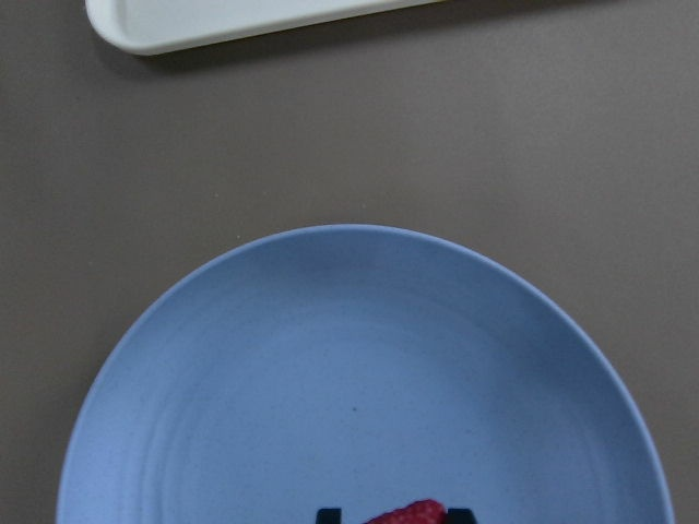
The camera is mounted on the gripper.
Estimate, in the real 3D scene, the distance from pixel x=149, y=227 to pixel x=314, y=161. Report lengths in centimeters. Around 8.6 centimeters, point to point.
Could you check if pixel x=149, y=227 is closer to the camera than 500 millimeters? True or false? True.
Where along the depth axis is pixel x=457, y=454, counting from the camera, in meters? It's 0.205 meters away.
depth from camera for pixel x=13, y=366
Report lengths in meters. About 0.242 meters.
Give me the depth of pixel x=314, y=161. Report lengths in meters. About 0.238 meters from the camera.
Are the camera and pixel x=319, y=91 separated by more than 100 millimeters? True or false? True.
